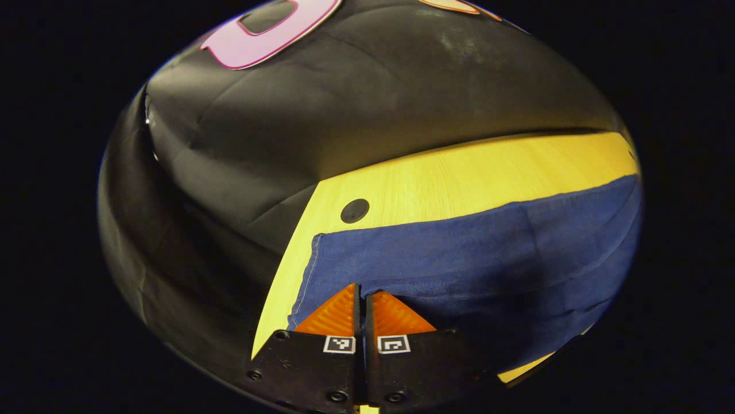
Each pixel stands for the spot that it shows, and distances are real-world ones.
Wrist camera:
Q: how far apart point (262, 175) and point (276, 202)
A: Roughly 12 centimeters.
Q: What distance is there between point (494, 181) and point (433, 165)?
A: Roughly 12 centimeters.
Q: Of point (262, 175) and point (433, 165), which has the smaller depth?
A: Point (433, 165).
